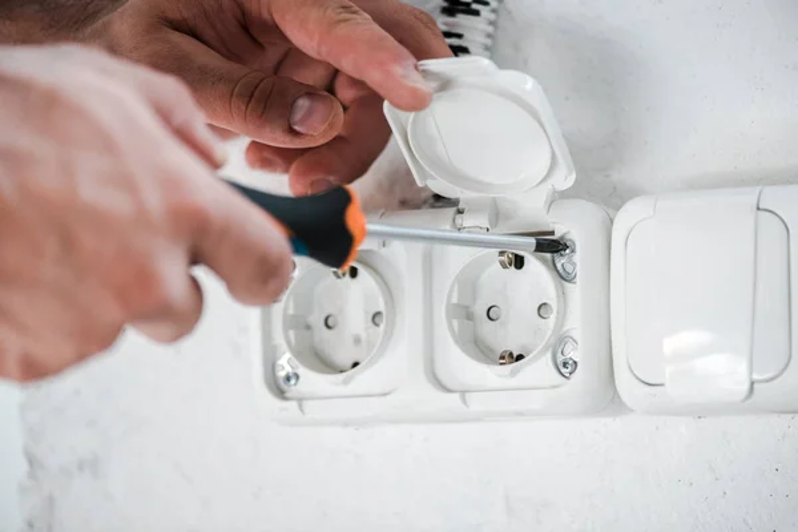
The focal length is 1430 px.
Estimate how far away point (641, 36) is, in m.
0.586
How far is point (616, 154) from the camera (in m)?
0.591
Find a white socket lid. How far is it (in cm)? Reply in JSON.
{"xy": [483, 133], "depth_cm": 55.7}
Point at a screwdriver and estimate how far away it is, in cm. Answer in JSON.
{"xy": [347, 226], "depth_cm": 43.1}
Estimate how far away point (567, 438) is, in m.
0.592
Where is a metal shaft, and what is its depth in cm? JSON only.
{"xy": [464, 240], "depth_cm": 52.5}
